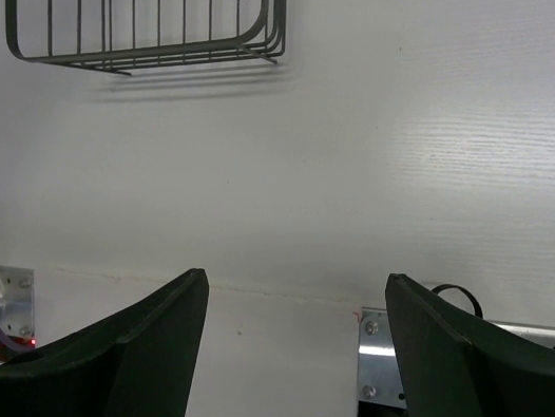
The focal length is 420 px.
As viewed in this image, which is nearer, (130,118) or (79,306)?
(130,118)

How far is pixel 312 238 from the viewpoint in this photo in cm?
39.5

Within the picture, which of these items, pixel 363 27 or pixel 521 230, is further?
pixel 363 27

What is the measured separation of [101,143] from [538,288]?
0.464m

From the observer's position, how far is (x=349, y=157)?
381mm

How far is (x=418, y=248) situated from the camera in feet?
1.179

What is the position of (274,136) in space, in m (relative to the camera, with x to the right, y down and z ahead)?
(-0.002, -0.069, 0.407)

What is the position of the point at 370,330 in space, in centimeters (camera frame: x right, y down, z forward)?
(8.5, 11.1, 36.9)

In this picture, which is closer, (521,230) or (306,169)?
(521,230)

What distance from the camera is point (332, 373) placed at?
0.386 meters

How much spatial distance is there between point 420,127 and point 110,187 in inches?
13.38

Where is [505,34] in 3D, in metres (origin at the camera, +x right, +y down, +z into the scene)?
(0.187, -0.143, 0.331)

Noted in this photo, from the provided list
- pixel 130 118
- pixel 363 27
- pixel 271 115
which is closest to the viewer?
pixel 363 27

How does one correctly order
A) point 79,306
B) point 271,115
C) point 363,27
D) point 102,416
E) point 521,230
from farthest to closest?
point 79,306
point 271,115
point 363,27
point 521,230
point 102,416

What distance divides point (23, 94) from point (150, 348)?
21.39 inches

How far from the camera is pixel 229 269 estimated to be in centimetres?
42.8

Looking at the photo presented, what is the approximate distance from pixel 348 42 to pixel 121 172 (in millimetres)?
280

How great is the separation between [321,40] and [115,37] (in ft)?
0.778

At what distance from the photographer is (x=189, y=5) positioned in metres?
0.434

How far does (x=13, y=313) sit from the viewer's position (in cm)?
53.2

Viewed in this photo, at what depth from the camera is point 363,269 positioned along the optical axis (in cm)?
37.8

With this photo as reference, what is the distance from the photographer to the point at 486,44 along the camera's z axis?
33.6cm

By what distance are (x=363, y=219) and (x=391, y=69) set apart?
135 mm
